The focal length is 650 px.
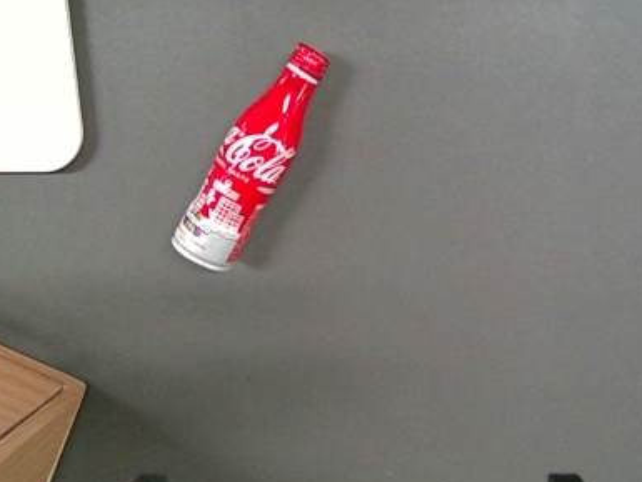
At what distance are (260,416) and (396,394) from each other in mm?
124

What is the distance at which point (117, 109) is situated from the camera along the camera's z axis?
0.547 m

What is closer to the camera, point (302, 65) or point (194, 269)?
point (302, 65)

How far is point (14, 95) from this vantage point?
0.553m

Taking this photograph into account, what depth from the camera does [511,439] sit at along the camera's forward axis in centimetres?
56.3

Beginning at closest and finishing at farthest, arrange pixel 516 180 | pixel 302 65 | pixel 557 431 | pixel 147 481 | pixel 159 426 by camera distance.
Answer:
pixel 147 481 < pixel 302 65 < pixel 516 180 < pixel 557 431 < pixel 159 426

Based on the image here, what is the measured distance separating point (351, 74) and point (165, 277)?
0.766 ft

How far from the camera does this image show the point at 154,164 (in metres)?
0.552

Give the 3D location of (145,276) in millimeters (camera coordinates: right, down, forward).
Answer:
(-150, 31, 572)

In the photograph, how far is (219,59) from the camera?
1.737 ft

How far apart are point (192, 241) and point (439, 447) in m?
0.286

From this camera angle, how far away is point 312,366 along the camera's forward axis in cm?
57.1

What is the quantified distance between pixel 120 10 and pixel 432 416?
1.400 ft

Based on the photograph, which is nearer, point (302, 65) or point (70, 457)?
point (302, 65)

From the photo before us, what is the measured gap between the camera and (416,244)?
0.539m

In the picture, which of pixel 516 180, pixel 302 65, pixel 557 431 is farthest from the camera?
pixel 557 431

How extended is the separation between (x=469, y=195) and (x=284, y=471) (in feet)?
0.996

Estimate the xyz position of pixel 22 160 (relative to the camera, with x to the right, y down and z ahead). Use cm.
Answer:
(-24.6, -6.6, 56.3)

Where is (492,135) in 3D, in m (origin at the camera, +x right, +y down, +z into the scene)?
(0.139, -0.085, 0.514)

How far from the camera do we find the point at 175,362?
1.918ft

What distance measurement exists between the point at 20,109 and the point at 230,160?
194mm

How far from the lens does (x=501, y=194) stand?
52.2 centimetres

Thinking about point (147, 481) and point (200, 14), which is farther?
point (200, 14)
